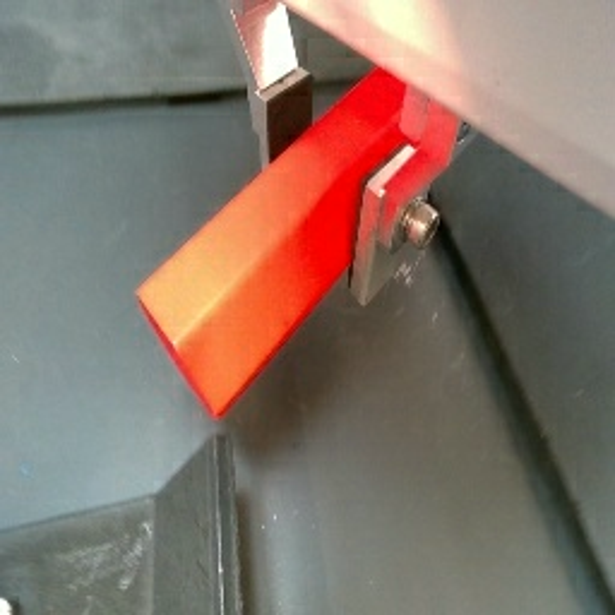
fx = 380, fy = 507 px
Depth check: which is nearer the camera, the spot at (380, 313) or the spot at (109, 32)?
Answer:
the spot at (380, 313)
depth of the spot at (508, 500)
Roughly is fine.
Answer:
6 in
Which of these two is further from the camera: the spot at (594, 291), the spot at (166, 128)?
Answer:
the spot at (166, 128)
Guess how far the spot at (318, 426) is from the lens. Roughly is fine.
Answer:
6 in
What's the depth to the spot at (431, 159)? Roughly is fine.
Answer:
4 in
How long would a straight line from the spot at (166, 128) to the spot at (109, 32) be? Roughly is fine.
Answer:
2 in
